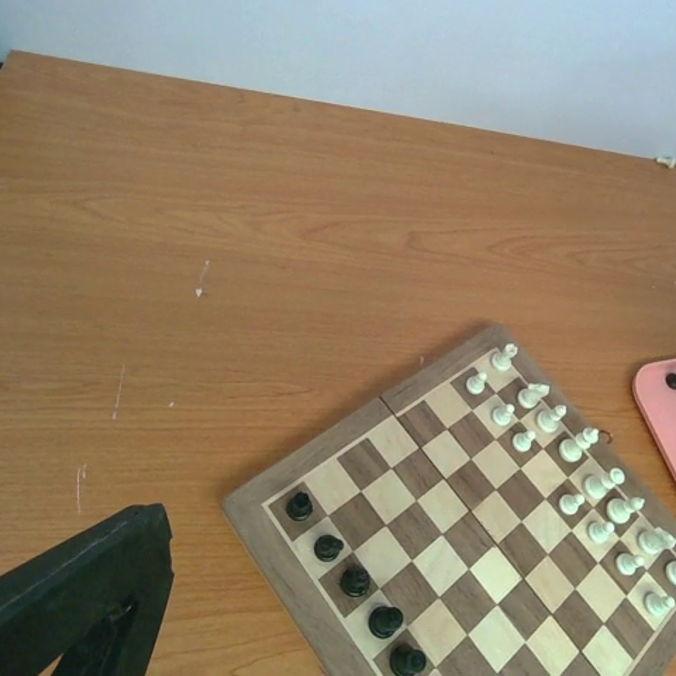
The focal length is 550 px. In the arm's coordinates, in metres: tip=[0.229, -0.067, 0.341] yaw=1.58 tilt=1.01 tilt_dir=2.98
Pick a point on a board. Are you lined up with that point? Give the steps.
Board: pixel (503, 587)
Where the gripper would land if lowered straight down: (304, 638)
Gap right in the picture ≈ 0.138 m
Gap up in the picture ≈ 0.035 m
Picture right, in the arm's axes = (cos(yaw), sin(yaw)) = (cos(1.58), sin(1.58)) = (-0.009, 1.000)
Picture up, in the arm's axes = (-sin(yaw), cos(yaw)) = (-1.000, -0.009)
Move = gap right × picture right + gap up × picture up = 0.138 × (-0.009, 1.000) + 0.035 × (-1.000, -0.009) = (-0.036, 0.138) m
New position = tip + move = (0.229, -0.067) + (-0.036, 0.138) = (0.193, 0.071) m
Distance to move = √((-0.036)² + 0.138²) = 0.143 m
Lined up (within 0.02 m)? 0.143 ≥ 0.02, so no
